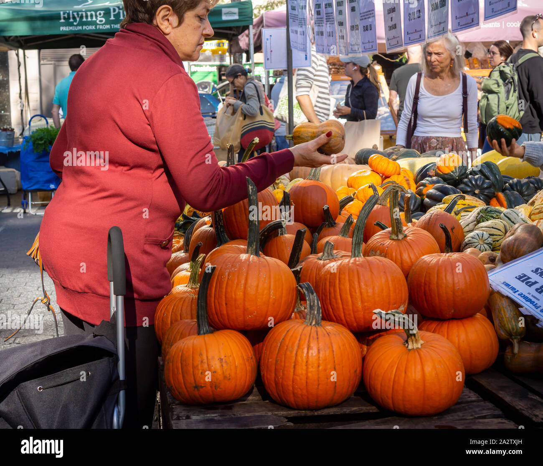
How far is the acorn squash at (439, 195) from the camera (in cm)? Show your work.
Edge pixels: (424, 207), (459, 190)
True span ≈ 31.7 cm
Apparent span = √((459 − 424)² + (207 − 190)²) = 39 px
Focal length ≈ 520 px
Distance from the camera = focal length × true span ÷ apparent span = 520 × 31.7 ÷ 39 = 422.7 cm
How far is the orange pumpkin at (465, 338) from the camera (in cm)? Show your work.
Edge pixels: (426, 318), (482, 371)
True span ≈ 29.1 cm
Apparent span = √((482 − 426)² + (371 − 318)²) = 77 px
Distance from the camera = focal length × true span ÷ apparent span = 520 × 29.1 ÷ 77 = 196.5 cm
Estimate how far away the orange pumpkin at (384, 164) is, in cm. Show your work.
Edge pixels: (368, 159), (399, 173)
True span ≈ 30.4 cm
Apparent span = √((399 − 368)² + (173 − 159)²) = 34 px
Distance from the camera = focal length × true span ÷ apparent span = 520 × 30.4 ÷ 34 = 464.9 cm
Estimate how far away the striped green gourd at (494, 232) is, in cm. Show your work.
Edge pixels: (476, 225), (499, 250)
True span ≈ 20.0 cm
Apparent span = √((499 − 476)² + (250 − 225)²) = 34 px
Distance from the camera = focal length × true span ÷ apparent span = 520 × 20.0 ÷ 34 = 305.9 cm
